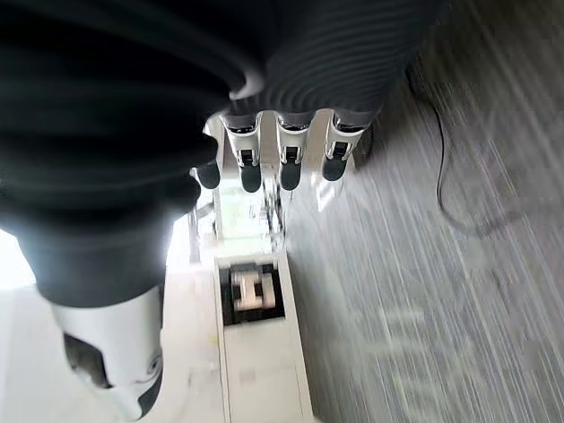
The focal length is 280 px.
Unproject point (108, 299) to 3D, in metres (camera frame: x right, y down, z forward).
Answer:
(-0.038, 0.019, 0.058)

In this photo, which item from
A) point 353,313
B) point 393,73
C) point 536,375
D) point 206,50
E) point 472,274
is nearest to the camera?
point 206,50

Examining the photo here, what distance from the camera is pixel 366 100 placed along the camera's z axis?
0.348 feet

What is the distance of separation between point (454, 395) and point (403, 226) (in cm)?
57.1

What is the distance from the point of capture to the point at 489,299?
79.8 cm

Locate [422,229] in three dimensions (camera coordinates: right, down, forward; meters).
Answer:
(0.491, 0.067, 1.021)

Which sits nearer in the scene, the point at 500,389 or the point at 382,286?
the point at 500,389

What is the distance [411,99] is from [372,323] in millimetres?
961

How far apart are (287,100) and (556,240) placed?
84.0cm

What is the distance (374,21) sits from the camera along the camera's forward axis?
0.237ft

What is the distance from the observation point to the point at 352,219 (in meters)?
1.470

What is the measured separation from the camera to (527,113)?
0.717 m

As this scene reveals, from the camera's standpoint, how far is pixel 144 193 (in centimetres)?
5.8

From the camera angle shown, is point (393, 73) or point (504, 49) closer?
point (393, 73)

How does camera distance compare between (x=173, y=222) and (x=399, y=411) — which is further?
(x=399, y=411)

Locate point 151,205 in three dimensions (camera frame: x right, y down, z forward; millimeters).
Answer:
(-28, -1, 59)

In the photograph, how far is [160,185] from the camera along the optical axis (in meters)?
0.062

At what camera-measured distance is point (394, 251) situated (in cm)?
116.4

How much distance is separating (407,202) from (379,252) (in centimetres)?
27.9

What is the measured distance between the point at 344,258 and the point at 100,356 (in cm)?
157.4

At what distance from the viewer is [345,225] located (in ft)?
5.090

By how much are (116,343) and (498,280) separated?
0.952 metres

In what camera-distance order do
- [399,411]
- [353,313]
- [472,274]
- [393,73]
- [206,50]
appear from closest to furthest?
[206,50] → [393,73] → [472,274] → [399,411] → [353,313]
